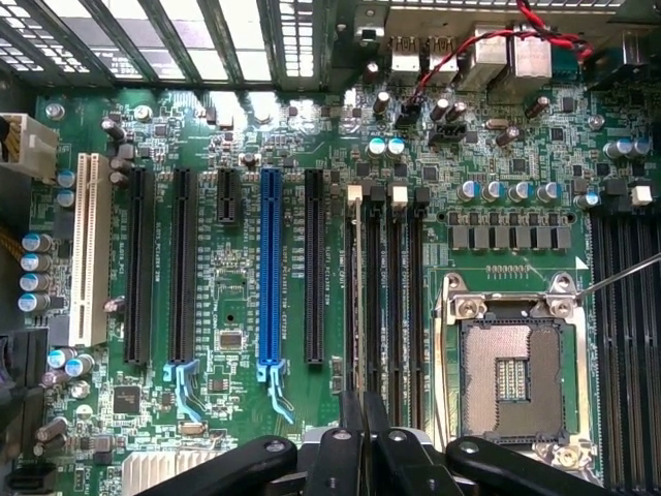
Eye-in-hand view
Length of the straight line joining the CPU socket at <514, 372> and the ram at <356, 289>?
Somewhere around 8.7 centimeters.

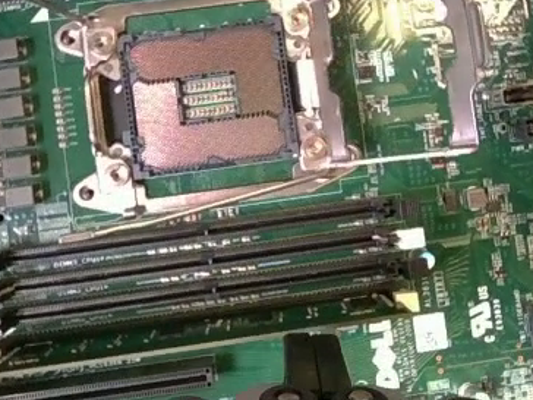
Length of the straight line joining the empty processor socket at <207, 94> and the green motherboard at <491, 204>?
Somewhere around 11.1 centimeters.

